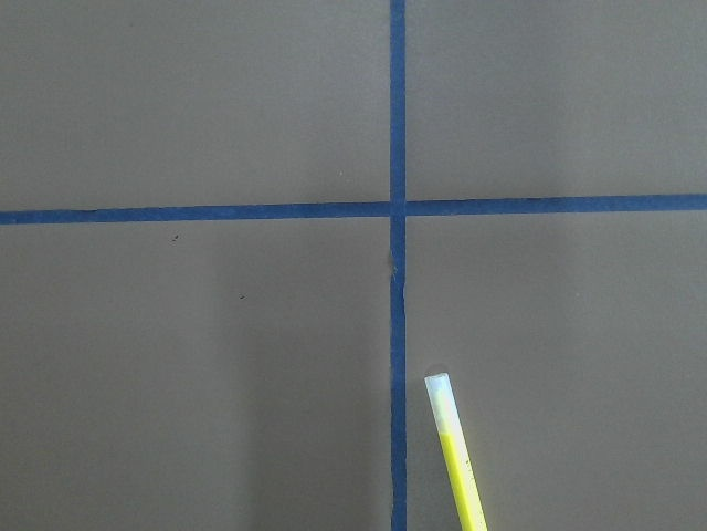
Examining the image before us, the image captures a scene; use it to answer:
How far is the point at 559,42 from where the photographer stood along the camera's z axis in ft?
1.100

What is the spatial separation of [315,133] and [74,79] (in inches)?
7.44

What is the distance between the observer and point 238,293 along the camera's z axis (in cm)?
36.0

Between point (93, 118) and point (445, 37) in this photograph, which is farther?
point (93, 118)

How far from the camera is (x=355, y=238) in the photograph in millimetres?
350

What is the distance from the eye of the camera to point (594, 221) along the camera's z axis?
1.085ft

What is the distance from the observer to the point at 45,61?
383 millimetres

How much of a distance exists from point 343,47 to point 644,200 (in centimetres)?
22.4

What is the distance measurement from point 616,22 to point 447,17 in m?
0.109

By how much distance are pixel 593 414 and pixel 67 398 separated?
368 mm

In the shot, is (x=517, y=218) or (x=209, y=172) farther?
(x=209, y=172)

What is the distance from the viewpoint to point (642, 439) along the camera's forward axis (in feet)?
1.066

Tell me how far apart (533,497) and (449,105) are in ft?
0.866

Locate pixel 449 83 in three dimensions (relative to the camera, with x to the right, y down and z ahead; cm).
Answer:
(6.3, -12.1, 34.4)

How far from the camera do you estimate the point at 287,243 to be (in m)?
0.356

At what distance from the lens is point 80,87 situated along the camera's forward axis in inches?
14.91

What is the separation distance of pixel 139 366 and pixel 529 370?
0.892 feet

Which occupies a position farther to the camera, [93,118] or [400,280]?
[93,118]

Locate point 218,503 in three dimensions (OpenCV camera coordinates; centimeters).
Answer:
(-9.6, 16.9, 35.9)

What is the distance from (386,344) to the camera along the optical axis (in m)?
0.346

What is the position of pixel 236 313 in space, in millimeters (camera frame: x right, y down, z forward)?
(-83, 35, 360)
